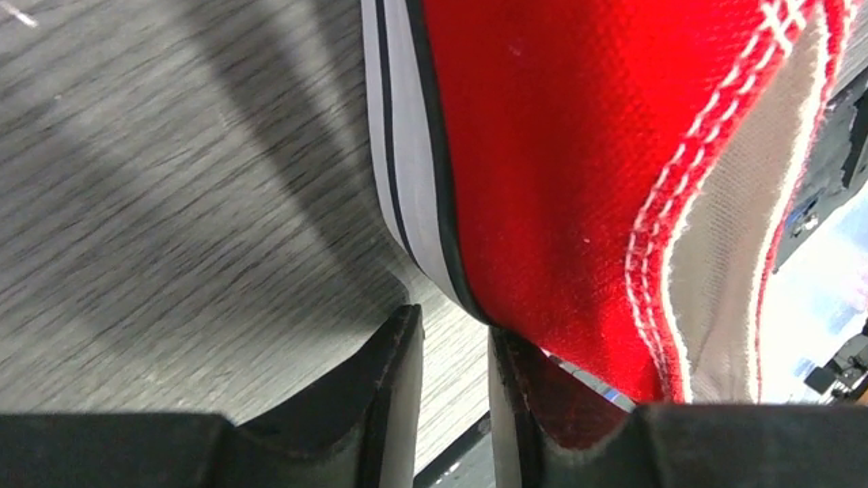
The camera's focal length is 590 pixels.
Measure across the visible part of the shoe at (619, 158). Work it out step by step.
Real span ≈ 7.1 cm
Opposite edges: (374, 158), (803, 158)
Apparent span = 803 - 374 = 429 px
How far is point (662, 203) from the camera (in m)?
0.08
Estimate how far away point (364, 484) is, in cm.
6.3
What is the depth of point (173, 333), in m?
0.11
